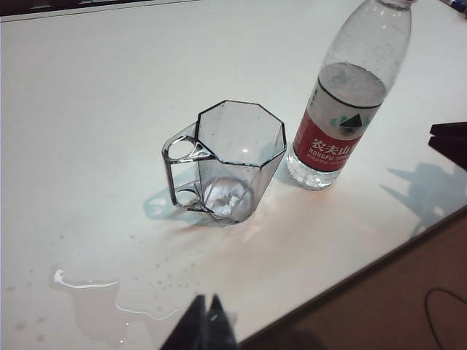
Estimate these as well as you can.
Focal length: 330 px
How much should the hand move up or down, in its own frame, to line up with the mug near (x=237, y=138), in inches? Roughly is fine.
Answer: Down 2 inches.
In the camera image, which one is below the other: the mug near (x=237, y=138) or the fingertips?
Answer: The fingertips.
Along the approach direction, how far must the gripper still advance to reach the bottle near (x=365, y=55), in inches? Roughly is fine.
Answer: 8 inches.
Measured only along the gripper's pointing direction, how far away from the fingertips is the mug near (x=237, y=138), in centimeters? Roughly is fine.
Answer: 23 centimeters.
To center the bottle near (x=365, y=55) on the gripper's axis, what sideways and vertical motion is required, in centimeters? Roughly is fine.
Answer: Right 11 centimeters, then up 4 centimeters.
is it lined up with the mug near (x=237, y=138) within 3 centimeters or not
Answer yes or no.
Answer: No.
